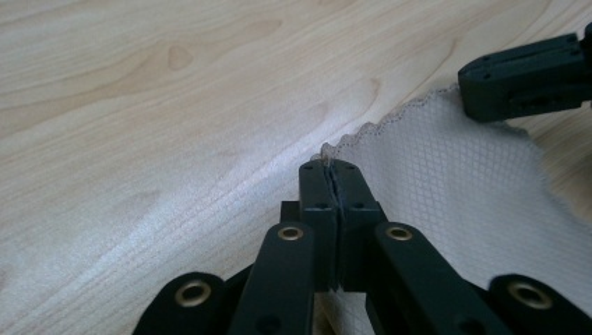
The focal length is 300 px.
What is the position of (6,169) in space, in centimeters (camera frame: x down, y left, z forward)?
(0.1, 10.8, 11.2)

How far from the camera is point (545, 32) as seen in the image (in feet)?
0.635

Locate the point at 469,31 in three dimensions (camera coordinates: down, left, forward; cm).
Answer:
(-8.3, -10.6, 18.3)

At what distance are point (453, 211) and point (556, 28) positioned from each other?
0.574ft

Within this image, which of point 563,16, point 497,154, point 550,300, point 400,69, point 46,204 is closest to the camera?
point 550,300

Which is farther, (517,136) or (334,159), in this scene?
(517,136)

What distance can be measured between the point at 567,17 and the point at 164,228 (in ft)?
0.914

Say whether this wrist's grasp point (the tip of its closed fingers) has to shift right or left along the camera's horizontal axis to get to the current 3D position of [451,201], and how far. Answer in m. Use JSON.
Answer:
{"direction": "right", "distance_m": 0.051}

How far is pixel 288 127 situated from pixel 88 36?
105 mm

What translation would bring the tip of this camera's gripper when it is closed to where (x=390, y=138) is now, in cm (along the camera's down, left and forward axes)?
(-2.0, -3.0, 1.4)

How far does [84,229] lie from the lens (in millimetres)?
107

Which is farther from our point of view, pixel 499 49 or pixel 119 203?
pixel 499 49

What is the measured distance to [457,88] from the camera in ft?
0.464

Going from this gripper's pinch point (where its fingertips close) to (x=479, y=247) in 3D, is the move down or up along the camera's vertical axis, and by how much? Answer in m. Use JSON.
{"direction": "down", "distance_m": 0.021}

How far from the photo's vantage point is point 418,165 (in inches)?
4.85

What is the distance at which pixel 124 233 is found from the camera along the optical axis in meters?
0.108

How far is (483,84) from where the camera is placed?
4.88 inches

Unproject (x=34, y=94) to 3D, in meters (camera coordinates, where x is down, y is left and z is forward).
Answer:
(-0.031, 0.110, 0.126)

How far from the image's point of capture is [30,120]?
12.1 centimetres

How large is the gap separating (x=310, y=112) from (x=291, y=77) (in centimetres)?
2.2

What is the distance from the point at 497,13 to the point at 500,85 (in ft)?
0.362

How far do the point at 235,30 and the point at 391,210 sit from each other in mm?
119

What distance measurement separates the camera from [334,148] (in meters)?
0.125

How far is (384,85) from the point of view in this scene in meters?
0.155

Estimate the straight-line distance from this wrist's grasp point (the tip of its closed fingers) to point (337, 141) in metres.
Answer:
0.028

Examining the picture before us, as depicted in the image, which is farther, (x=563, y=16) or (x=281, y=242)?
(x=563, y=16)

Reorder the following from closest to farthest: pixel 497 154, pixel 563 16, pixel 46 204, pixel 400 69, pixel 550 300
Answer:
pixel 550 300, pixel 46 204, pixel 497 154, pixel 400 69, pixel 563 16
